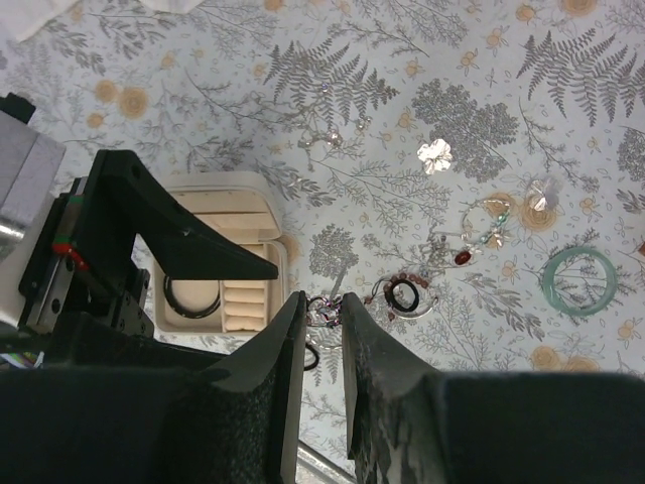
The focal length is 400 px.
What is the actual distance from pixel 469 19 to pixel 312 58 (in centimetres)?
18.0

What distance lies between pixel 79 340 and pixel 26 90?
518mm

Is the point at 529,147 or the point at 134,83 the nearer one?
the point at 529,147

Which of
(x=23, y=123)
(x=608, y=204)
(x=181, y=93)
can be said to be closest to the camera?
(x=23, y=123)

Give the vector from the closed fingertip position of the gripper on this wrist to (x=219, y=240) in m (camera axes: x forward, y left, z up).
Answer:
(0.094, 0.065, 0.022)

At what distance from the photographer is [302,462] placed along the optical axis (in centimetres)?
46.7

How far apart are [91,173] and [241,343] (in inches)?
12.67

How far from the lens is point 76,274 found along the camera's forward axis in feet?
0.610

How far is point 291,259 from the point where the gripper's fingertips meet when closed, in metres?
0.318

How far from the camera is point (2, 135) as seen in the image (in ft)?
0.407

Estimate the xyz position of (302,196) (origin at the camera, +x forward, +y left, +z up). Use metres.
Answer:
(0.462, 0.027, 0.059)

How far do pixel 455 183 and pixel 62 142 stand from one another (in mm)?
488

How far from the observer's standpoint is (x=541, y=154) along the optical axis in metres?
0.430

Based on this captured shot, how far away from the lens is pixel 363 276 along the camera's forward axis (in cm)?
45.5

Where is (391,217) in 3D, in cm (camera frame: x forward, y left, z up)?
(45.0, -7.4, 3.3)

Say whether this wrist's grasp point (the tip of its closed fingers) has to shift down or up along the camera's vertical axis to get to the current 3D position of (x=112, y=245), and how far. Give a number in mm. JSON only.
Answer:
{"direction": "up", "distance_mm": 19}

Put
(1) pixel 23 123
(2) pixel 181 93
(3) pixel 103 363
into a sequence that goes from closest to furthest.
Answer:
(1) pixel 23 123
(3) pixel 103 363
(2) pixel 181 93

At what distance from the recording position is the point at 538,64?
0.429 metres

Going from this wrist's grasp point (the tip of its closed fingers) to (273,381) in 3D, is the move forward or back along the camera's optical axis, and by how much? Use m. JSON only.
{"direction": "back", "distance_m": 0.084}

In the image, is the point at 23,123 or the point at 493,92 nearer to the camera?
the point at 23,123

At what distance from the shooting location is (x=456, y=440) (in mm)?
30

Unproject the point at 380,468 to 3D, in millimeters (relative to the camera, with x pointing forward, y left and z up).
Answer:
(61, -8, -35)

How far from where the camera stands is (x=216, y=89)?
472 millimetres

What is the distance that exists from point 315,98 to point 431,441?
1.527 feet

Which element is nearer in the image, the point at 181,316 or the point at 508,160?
the point at 508,160

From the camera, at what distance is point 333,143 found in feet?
1.498

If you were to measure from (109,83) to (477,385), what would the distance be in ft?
1.900
